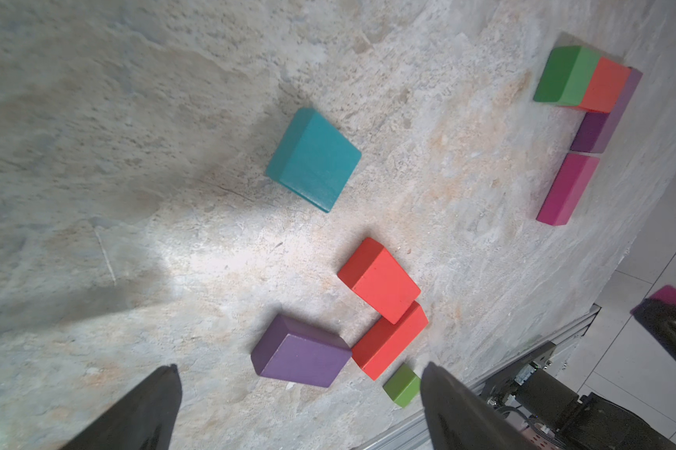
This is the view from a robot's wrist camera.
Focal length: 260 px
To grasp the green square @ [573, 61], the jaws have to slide right.
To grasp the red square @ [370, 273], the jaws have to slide right.
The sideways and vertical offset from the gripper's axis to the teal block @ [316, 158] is 1 centimetre right and 6 centimetres up.
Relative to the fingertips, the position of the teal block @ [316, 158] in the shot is higher.
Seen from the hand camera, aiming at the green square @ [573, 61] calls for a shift up.
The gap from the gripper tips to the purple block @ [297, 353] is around 5 centimetres.
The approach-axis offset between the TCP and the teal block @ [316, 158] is 4 centimetres.
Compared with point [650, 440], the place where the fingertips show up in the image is higher.
